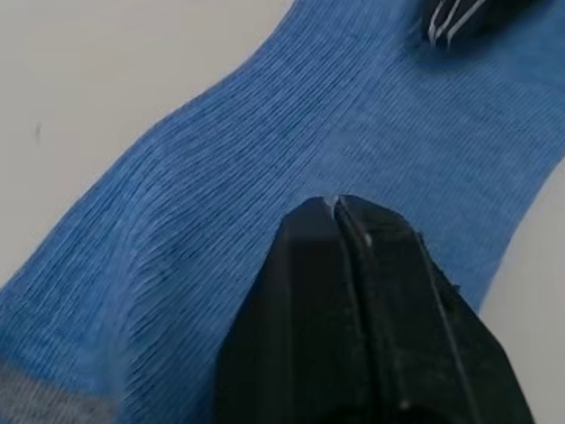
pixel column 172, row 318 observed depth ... 9.7 cm
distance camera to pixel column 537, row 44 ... 16.0 cm
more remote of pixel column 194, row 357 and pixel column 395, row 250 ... pixel column 194, row 357
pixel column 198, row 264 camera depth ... 10.5 cm
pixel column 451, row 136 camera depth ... 13.9 cm
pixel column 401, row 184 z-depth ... 13.0 cm
